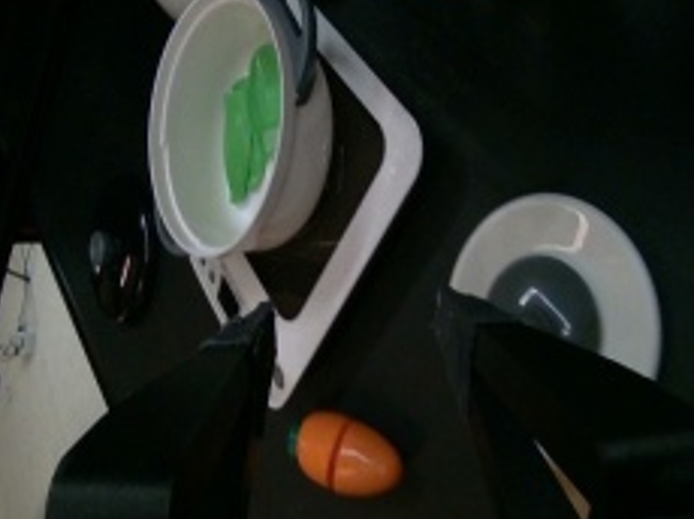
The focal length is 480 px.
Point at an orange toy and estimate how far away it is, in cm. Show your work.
Location: (348, 451)
Endpoints: (298, 429), (395, 484)
Apparent size = √((395 - 298)² + (484 - 429)²) = 112 px
Real size ≈ 6.7 cm
Depth = focal length × real size / apparent size = 480 × 6.7 / 112 = 28.7 cm
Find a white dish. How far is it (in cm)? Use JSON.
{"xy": [559, 285], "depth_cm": 23.0}
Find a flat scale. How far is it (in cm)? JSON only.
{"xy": [348, 203], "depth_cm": 27.6}
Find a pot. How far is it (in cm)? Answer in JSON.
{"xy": [197, 143], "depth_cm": 31.9}
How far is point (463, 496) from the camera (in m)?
0.258
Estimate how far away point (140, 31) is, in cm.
48.4
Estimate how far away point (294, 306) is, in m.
0.300
